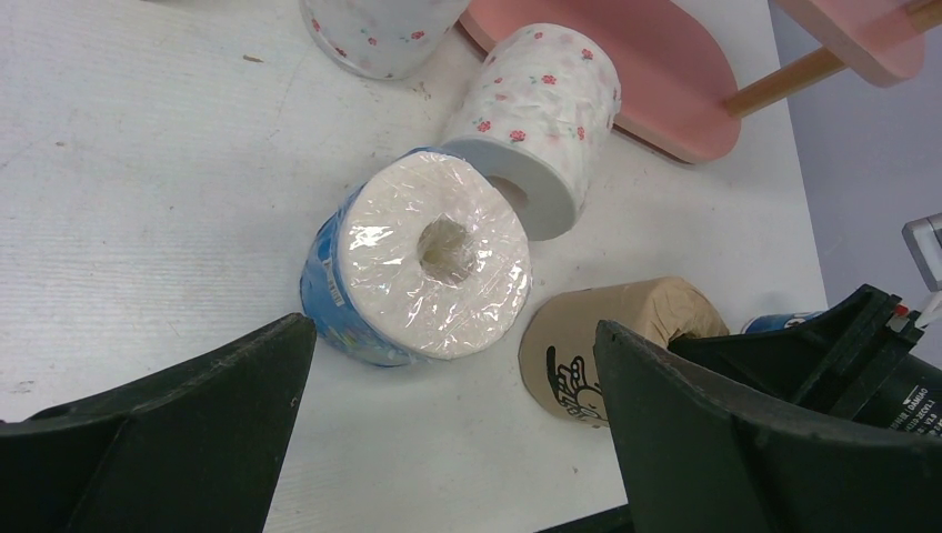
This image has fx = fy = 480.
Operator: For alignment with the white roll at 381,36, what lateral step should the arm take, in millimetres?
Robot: Left 55 mm.
